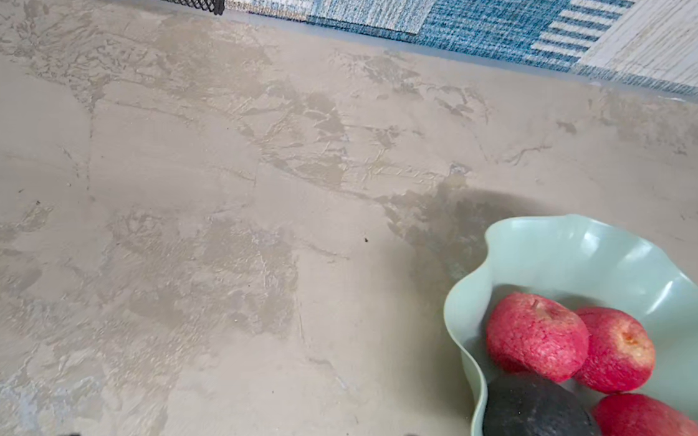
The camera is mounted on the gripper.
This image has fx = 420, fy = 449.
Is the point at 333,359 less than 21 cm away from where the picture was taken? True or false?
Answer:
False.
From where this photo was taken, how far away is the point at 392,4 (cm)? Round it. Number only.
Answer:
49
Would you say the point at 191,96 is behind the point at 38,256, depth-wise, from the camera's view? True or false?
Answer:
True.
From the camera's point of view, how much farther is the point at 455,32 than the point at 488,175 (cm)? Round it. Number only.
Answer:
9
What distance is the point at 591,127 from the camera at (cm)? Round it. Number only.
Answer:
54
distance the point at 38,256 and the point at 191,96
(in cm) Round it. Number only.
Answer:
18
